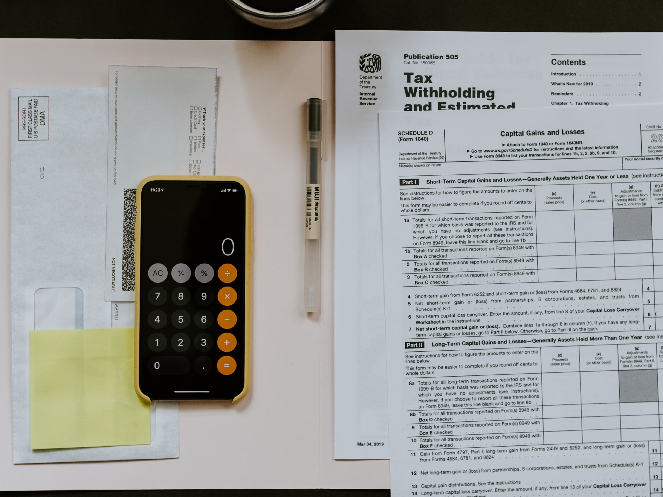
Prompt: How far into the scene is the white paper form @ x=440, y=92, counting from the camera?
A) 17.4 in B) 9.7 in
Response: A

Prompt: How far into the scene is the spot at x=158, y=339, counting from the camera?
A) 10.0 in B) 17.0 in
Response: B

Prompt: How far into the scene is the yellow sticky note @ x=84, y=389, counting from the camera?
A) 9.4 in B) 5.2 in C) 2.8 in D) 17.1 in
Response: D

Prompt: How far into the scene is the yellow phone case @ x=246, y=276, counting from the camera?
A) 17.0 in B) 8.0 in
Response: A

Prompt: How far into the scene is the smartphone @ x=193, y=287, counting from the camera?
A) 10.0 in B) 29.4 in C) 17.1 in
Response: C

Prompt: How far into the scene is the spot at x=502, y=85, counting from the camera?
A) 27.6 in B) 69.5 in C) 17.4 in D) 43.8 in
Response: C

